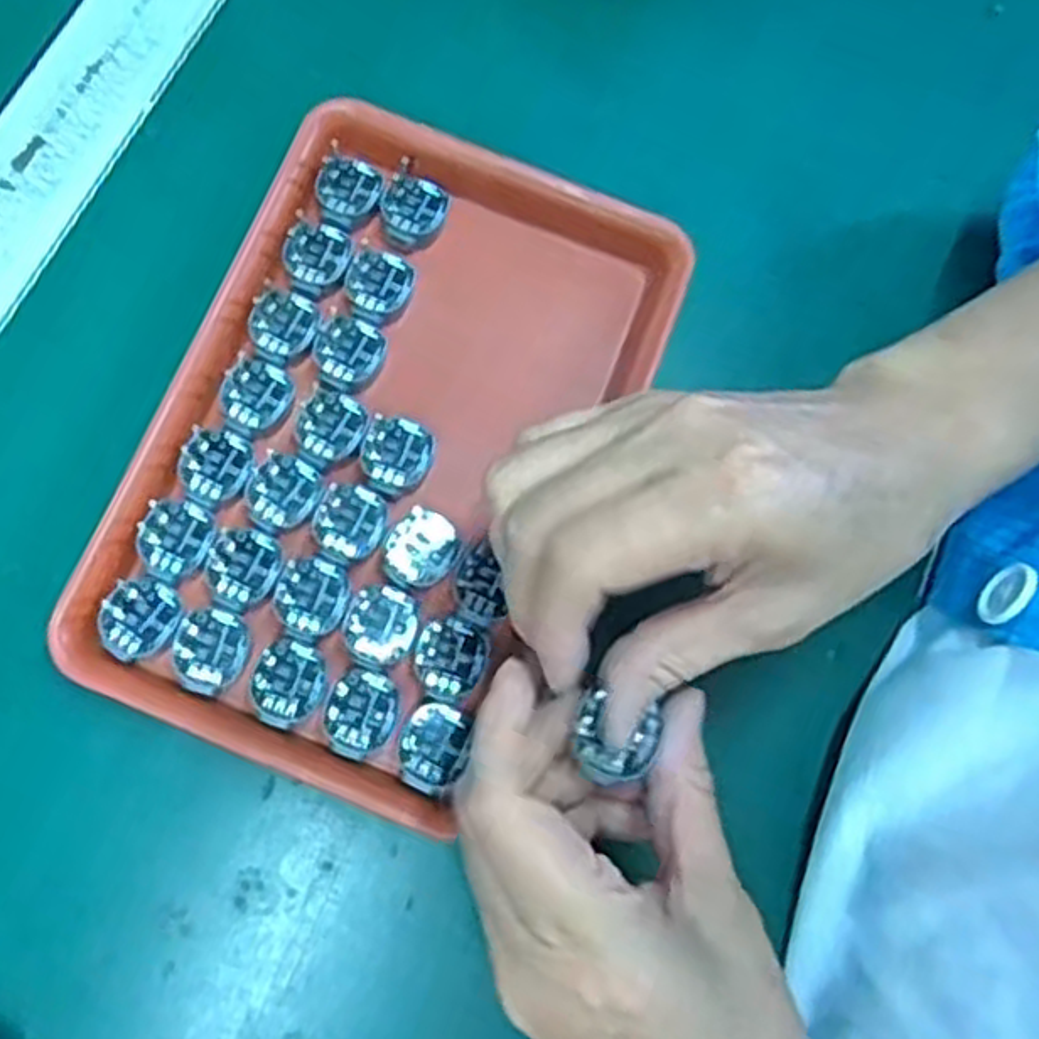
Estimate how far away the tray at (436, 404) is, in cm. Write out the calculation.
Endpoints: (499, 153), (230, 754)
Real size ~ 23.9 cm
Size in pixels = sqrt((499 - 230)**2 + (754 - 153)**2) = 658 px
Focal length ~ 1040 px
Depth = focal length * real size / size in pixels = 1040 * 23.9 / 658 = 37.8 cm
